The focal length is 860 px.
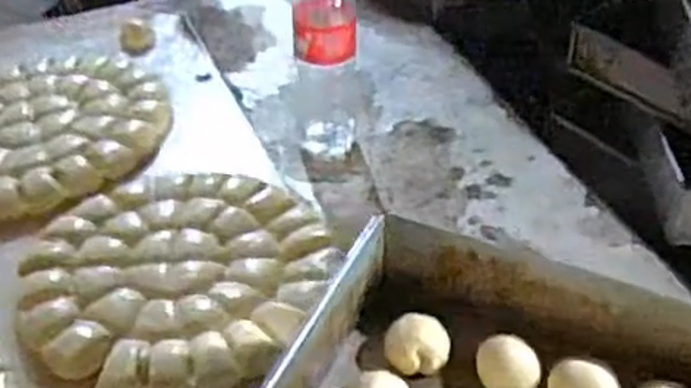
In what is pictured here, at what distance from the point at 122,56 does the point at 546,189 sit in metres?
0.53

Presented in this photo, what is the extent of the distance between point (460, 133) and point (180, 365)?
437 millimetres

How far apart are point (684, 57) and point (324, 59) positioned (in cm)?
33.5

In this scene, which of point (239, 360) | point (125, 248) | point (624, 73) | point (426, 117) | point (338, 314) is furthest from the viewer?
point (426, 117)

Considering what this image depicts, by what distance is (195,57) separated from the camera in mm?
1059

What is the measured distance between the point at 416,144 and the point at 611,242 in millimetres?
240

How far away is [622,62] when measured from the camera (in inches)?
34.28

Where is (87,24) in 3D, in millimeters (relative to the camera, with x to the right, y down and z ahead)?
(-339, -223, 1123)

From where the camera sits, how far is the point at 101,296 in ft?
2.43

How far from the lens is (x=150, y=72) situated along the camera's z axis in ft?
3.36

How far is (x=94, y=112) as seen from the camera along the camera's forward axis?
37.79 inches

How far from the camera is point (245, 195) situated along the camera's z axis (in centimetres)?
83.4

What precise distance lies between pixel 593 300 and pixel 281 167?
1.346ft

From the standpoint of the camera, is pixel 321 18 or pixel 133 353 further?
pixel 321 18

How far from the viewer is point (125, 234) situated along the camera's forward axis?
79.6 cm

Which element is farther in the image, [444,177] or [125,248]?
[444,177]

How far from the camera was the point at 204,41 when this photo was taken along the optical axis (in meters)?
1.08

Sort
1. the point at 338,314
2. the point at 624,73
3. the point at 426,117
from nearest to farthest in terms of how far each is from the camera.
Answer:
the point at 338,314 → the point at 624,73 → the point at 426,117

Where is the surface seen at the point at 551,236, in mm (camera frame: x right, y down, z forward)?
(199, 41, 832)

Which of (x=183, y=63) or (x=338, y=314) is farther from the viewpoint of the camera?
(x=183, y=63)

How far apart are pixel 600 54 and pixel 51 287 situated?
58.2 centimetres

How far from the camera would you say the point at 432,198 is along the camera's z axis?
0.88 meters

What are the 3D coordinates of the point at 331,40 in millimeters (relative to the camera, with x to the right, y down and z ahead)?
(-14, -152, 850)
